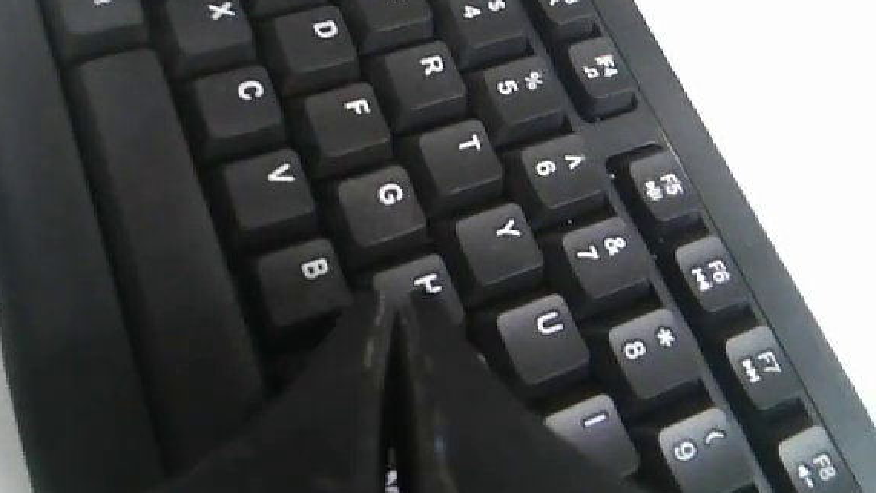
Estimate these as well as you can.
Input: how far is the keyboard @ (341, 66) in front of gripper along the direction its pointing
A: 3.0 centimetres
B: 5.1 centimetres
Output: B
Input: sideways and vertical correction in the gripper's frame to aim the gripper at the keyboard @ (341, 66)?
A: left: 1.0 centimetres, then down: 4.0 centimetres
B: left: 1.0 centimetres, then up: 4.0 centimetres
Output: B
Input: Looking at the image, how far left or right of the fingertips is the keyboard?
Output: left: 1.0 centimetres
